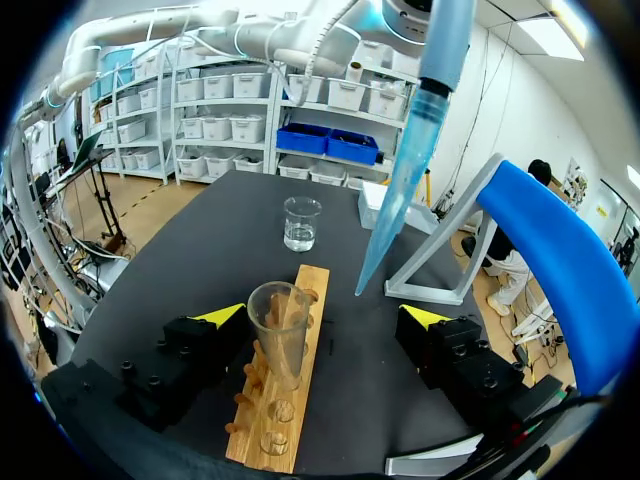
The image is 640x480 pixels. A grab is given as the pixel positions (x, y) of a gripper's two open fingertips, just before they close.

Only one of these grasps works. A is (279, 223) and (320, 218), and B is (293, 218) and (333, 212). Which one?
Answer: A

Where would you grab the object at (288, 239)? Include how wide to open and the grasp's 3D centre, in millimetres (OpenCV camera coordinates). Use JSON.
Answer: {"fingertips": [[277, 218], [324, 223]], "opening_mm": 86, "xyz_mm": [-42, -23, 377]}

